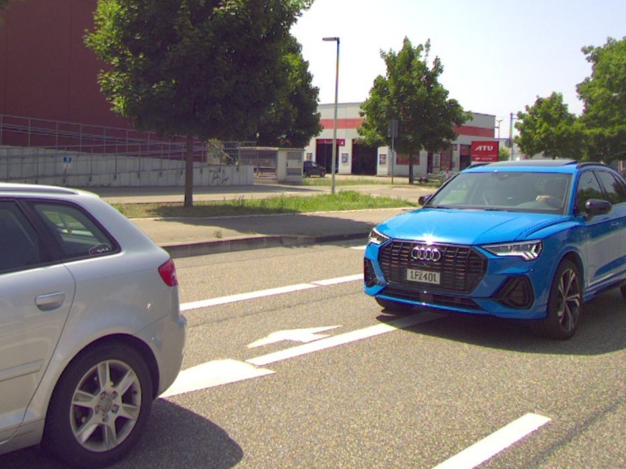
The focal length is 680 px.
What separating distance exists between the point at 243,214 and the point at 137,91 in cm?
409

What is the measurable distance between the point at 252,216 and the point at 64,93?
561 inches

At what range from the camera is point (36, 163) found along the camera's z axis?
24.4 m

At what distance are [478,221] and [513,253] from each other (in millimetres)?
461

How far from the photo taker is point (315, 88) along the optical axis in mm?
43231

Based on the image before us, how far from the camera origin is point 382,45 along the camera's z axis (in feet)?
135

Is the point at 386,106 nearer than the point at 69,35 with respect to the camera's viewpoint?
No

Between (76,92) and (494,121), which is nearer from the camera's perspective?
(76,92)

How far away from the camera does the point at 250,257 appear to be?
11.4m

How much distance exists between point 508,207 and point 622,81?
1428 inches

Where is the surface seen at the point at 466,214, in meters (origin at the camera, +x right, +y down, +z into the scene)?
(1.44, -0.20, 6.96)

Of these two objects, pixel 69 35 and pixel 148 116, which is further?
pixel 69 35

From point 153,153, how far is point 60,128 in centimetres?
524

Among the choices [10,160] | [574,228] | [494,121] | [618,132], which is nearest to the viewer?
[574,228]

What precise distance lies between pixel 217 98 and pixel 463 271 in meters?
11.2

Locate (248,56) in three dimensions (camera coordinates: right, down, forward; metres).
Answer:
(-1.69, -4.61, 17.91)

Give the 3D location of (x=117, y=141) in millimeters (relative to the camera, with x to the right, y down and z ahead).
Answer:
(-8761, -3967, 29414)

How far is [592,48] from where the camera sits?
41.4 m

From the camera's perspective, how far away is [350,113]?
69037mm

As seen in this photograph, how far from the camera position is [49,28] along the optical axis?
26.0m

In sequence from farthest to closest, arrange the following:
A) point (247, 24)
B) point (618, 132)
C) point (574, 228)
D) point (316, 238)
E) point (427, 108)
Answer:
1. point (618, 132)
2. point (427, 108)
3. point (247, 24)
4. point (316, 238)
5. point (574, 228)

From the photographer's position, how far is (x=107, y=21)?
16.0 m

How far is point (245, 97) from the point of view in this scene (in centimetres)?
1670
